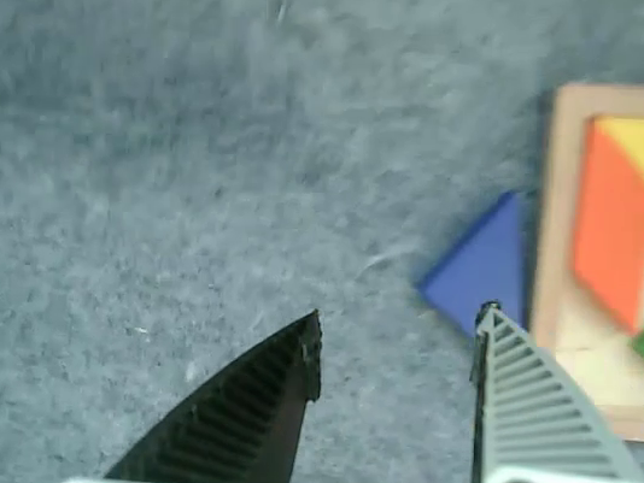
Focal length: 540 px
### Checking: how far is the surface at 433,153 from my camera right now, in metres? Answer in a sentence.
Seen from the camera, the surface at 433,153 lies at a depth of 0.181 m.

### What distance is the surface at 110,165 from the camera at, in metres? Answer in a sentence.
The camera is separated from the surface at 110,165 by 0.190 m.

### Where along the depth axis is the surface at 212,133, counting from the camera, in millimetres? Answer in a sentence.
The surface at 212,133 sits 186 mm from the camera.

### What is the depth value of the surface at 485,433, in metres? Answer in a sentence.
The range from the camera to the surface at 485,433 is 0.086 m.

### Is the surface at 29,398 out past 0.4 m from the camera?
No.

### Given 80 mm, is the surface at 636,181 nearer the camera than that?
No.

